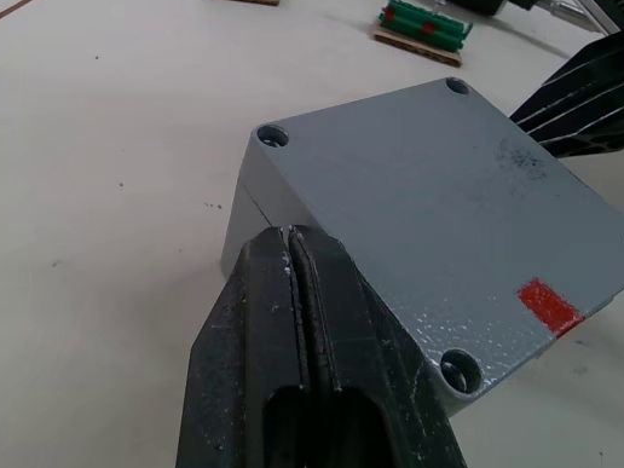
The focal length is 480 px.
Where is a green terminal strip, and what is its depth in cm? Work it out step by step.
Location: (440, 32)
Opposite edges: (382, 12), (464, 39)
Apparent size = sqrt((464 - 382)^2 + (39 - 12)^2) = 86 px
True size ≈ 4.6 cm
Depth = focal length * true size / apparent size = 480 * 4.6 / 86 = 25.7 cm
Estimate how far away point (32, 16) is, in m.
0.212
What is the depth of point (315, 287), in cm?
7.5
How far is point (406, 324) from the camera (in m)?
0.091
